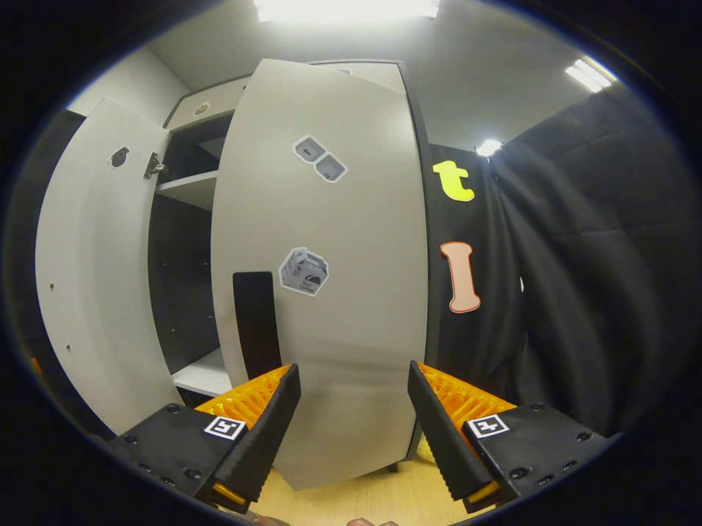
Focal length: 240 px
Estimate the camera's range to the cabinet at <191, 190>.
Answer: Estimated at 351mm.
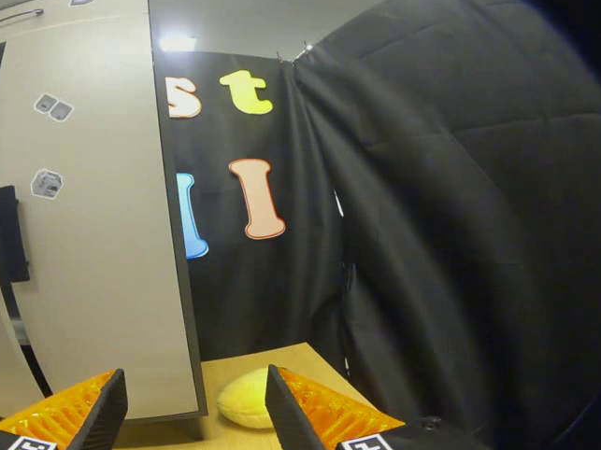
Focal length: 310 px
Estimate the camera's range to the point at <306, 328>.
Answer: Estimated at 1106mm.
